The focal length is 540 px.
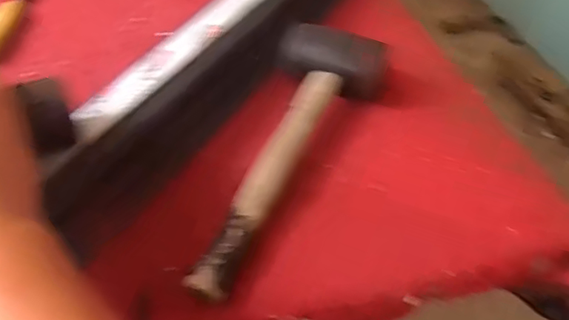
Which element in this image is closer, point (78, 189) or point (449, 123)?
point (78, 189)

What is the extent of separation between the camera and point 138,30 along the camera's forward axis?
0.629 meters

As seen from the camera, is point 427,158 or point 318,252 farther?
point 427,158

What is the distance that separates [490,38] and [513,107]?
0.292 meters

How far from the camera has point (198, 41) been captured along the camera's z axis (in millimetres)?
525

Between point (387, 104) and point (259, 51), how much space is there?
14.8 cm

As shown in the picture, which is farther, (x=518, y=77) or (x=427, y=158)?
(x=518, y=77)

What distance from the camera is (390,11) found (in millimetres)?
639

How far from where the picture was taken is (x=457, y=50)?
221.0 cm

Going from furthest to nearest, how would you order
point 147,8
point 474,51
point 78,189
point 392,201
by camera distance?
point 474,51, point 147,8, point 392,201, point 78,189

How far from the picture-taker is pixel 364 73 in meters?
0.546

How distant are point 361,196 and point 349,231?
41mm

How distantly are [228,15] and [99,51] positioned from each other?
0.169 meters

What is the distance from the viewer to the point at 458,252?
1.407ft

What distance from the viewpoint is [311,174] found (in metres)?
0.483

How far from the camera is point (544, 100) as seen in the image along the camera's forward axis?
6.410 feet

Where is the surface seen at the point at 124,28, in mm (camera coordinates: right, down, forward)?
(-189, -155, 639)

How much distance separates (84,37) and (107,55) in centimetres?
5.2

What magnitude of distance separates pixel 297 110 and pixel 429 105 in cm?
14.4

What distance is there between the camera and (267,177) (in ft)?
1.501

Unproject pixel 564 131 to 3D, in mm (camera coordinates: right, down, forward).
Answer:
(961, -98, 1860)

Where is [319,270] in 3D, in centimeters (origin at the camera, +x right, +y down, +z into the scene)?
(2.7, 8.5, 41.7)

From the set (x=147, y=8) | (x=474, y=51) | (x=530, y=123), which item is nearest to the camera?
(x=147, y=8)
